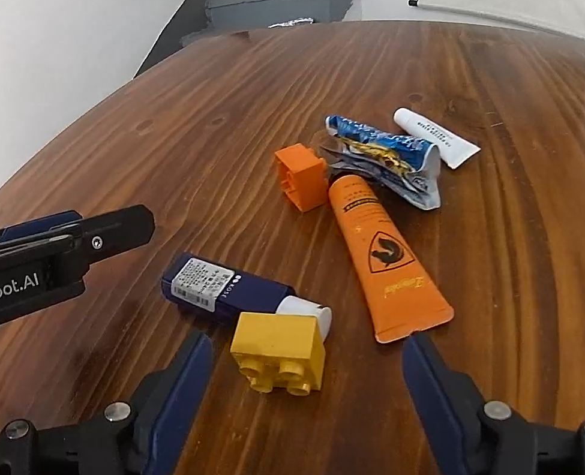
Input: Is point (86, 376) more than 0.08 m from where the picture was taken?
Output: Yes.
Input: I need to know which of point (403, 292) and point (469, 191) is farther from the camera. Tell me briefly.
Output: That would be point (469, 191).
Input: Is the camera closer to point (422, 402) than to point (313, 413)?
Output: Yes.
Input: what depth is point (263, 144) at
Tell me briefly.
Output: Around 0.312 m.
